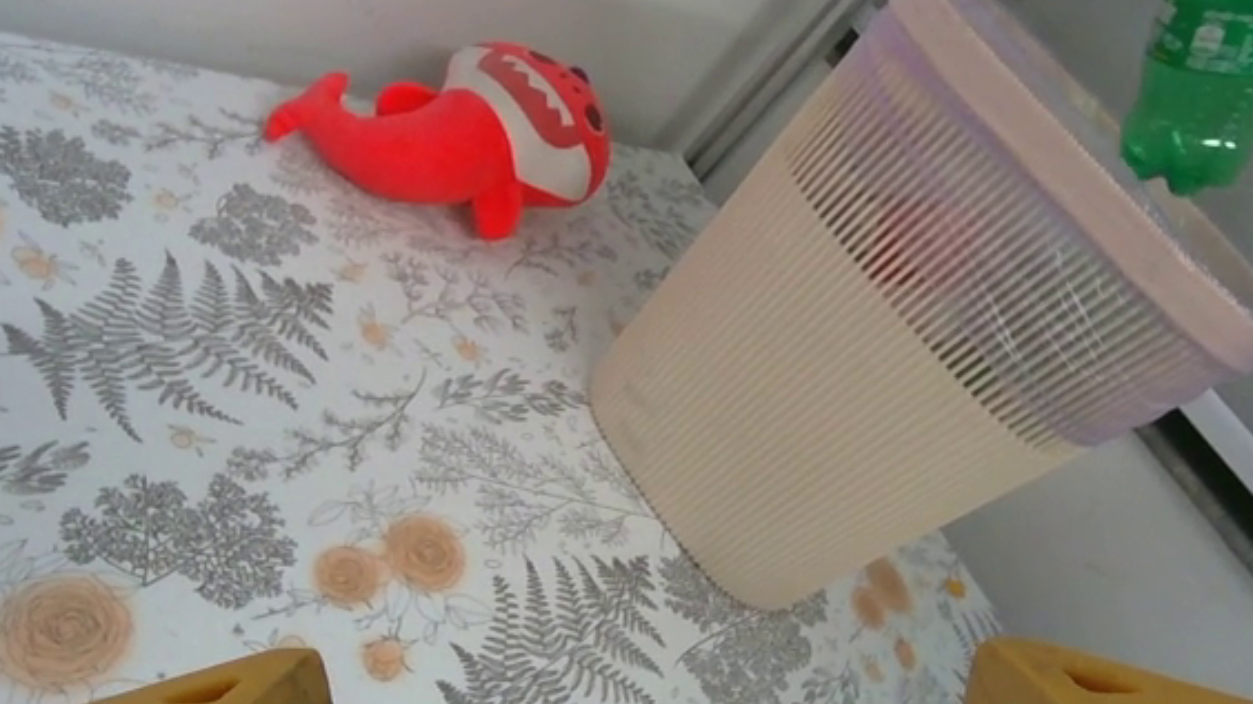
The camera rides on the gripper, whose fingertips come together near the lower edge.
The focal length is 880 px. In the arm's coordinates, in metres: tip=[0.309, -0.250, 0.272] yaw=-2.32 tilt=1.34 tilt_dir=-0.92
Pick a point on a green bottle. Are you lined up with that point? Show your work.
Green bottle: pixel (1207, 41)
Spot straight below the gripper: below the image
Error right in the image ≈ 0.253 m
Error up in the image ≈ 0.352 m
Image right, in the arm's axes = (cos(yaw), sin(yaw)) = (cos(-2.32), sin(-2.32)) = (-0.681, -0.732)
Image up, in the arm's axes = (-sin(yaw), cos(yaw)) = (0.732, -0.681)
Move = error right × image right + error up × image up = 0.253 × (-0.681, -0.732) + 0.352 × (0.732, -0.681) = (0.085, -0.425) m
Target = tip + move = (0.309, -0.250) + (0.085, -0.425) = (0.394, -0.675) m
Distance to move = √(0.085² + (-0.425)²) = 0.433 m
Lined up (within 0.02 m)? 0.433 ≥ 0.02, so no
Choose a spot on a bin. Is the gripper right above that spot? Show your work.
Bin: pixel (863, 385)
Spot straight below the gripper: below the image
Error right in the image ≈ 0.200 m
Error up in the image ≈ 0.259 m
Image right, in the arm's axes = (cos(yaw), sin(yaw)) = (cos(-2.32), sin(-2.32)) = (-0.681, -0.732)
Image up, in the arm's axes = (-sin(yaw), cos(yaw)) = (0.732, -0.681)
Move = error right × image right + error up × image up = 0.200 × (-0.681, -0.732) + 0.259 × (0.732, -0.681) = (0.053, -0.323) m
Target = tip + move = (0.309, -0.250) + (0.053, -0.323) = (0.362, -0.573) m
Distance to move = √(0.053² + (-0.323)²) = 0.327 m
Lined up (within 0.02 m)? 0.327 ≥ 0.02, so no
